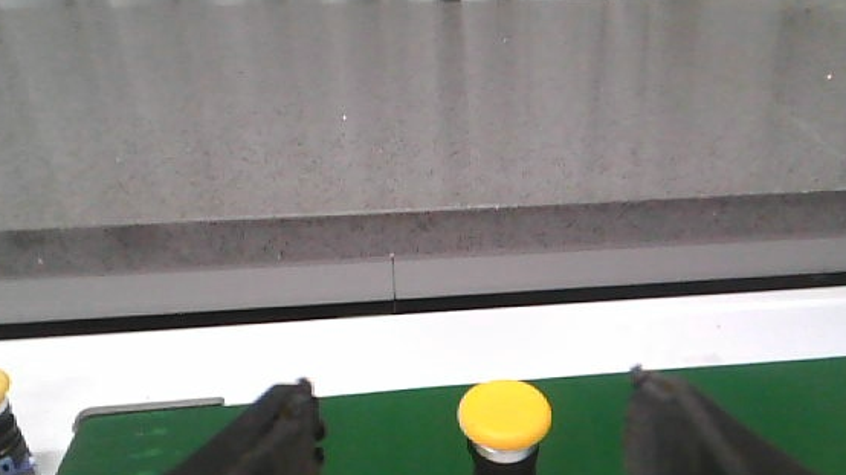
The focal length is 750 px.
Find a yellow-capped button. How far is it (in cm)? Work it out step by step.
Location: (504, 414)
Endpoints: (458, 415), (550, 415)
Span in pixels = 550 - 458 = 92 px
True span ≈ 3.8 cm
Distance from the camera = focal length · true span / span in pixels = 750 · 3.8 / 92 = 31.0 cm
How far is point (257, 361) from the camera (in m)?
0.553
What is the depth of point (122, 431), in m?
0.398
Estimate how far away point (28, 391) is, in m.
0.525
